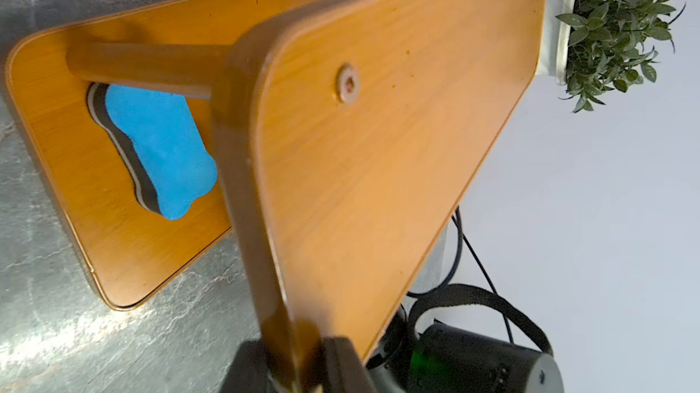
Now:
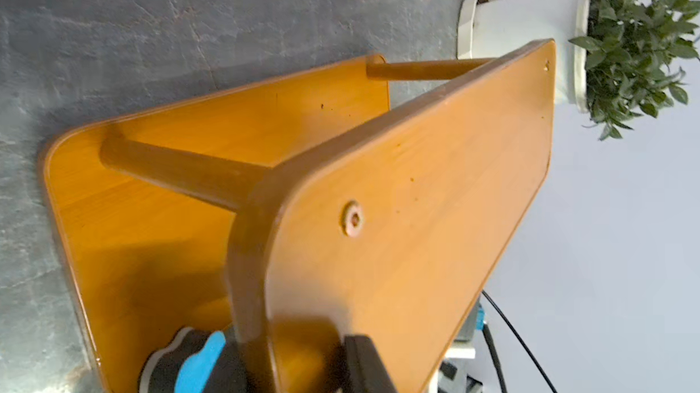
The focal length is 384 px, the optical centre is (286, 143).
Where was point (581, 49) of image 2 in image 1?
[566, 25]
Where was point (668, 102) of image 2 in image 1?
[638, 80]
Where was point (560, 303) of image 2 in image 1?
[521, 256]
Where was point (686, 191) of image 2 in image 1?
[643, 160]
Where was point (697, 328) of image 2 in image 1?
[636, 279]
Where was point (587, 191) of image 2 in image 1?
[555, 156]
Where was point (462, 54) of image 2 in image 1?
hidden
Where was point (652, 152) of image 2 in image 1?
[617, 122]
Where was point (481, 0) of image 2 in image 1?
out of view
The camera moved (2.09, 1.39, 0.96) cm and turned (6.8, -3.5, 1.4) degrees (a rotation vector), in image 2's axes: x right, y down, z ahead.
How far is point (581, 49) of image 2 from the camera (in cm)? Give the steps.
Same point in image 1: (566, 25)
Lens distortion: small, but non-square pixels can throw off triangulation
Depth ~ 41.8 cm
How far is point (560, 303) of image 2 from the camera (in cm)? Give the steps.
Same point in image 1: (521, 256)
Lens distortion: small, but non-square pixels can throw off triangulation
Depth ~ 61.7 cm
